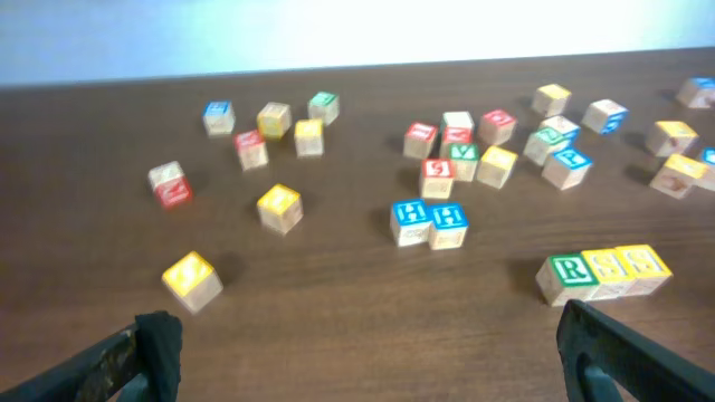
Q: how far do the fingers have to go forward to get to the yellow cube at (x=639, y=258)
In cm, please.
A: 17.9 cm
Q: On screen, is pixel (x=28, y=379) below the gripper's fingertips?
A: yes
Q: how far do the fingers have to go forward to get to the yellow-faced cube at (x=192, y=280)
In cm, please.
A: 16.1 cm
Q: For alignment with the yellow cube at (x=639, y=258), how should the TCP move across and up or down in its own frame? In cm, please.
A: right by 23.6 cm / down by 10.3 cm
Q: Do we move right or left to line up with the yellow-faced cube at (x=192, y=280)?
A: left
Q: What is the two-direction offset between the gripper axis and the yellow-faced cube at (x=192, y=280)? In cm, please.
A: left by 13.2 cm / down by 11.3 cm
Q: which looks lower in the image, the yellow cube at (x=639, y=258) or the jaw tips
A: the jaw tips
